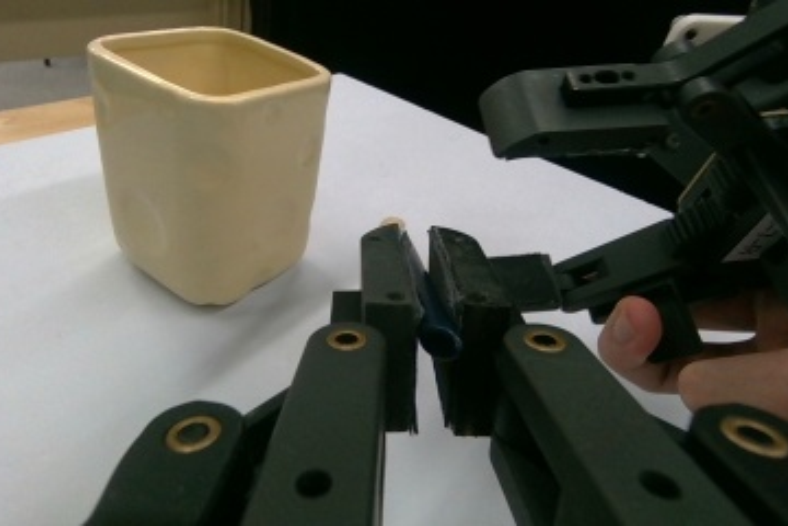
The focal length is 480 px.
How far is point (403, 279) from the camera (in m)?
0.089
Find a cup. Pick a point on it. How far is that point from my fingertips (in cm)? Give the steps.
Where the fingertips would meet: at (410, 271), depth ≈ 11.2 cm
Cup: at (211, 101), depth ≈ 17.2 cm
Ahead = object depth - fingertip depth = 17.2 - 11.2 = 6.0 cm
Right of the fingertips ≈ -6.7 cm
Down from the fingertips ≈ -6.0 cm
Distance = √(ahead² + right² + down²) = √(6.0² + (-6.7)² + (-6.0)²) = 10.8 cm
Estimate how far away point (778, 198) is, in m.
0.125
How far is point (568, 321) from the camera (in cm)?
28.7
